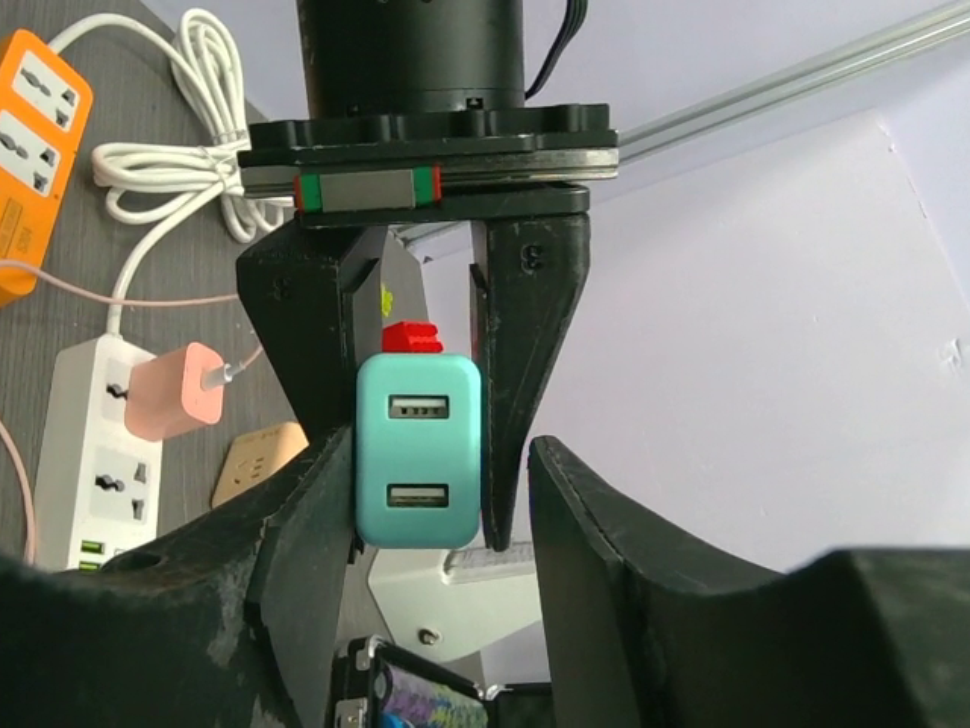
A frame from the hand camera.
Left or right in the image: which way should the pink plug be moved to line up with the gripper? right
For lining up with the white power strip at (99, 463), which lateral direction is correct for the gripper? left
